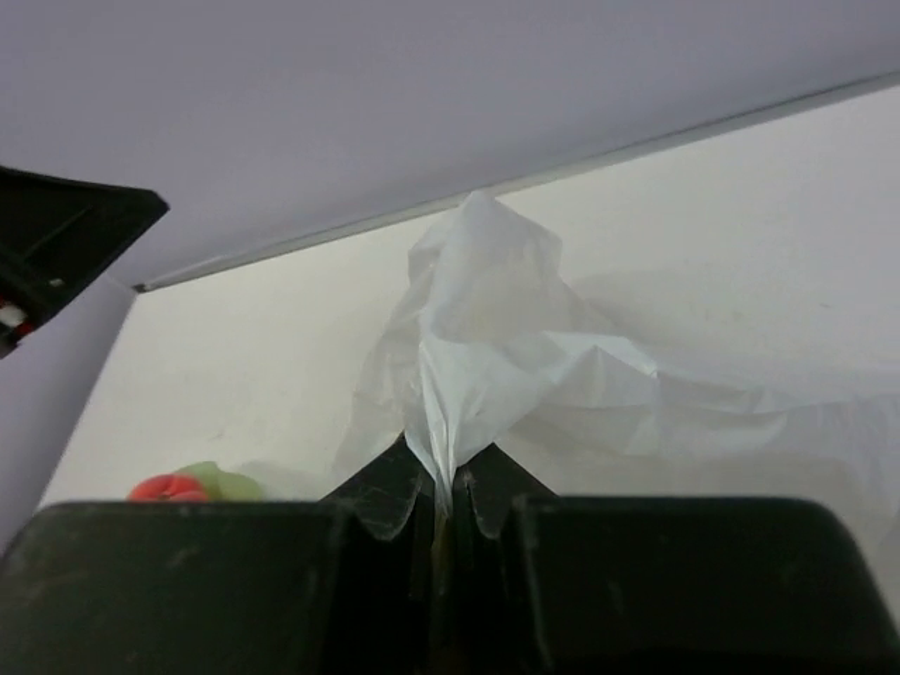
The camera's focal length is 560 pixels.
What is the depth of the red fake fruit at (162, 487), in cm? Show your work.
True span: about 6.0 cm
Endpoints: (135, 487), (201, 487)
Span in pixels = 201 - 135 = 66 px
Distance = focal length * true span / span in pixels = 560 * 6.0 / 66 = 50.9 cm
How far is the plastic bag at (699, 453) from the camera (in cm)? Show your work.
True span: about 44.8 cm
Endpoints: (390, 318), (885, 534)
Span in pixels = sqrt((885 - 390)^2 + (534 - 318)^2) = 540 px
Distance = focal length * true span / span in pixels = 560 * 44.8 / 540 = 46.5 cm
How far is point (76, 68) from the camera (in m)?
0.61
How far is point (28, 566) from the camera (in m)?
0.03
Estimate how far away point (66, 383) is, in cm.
83.4
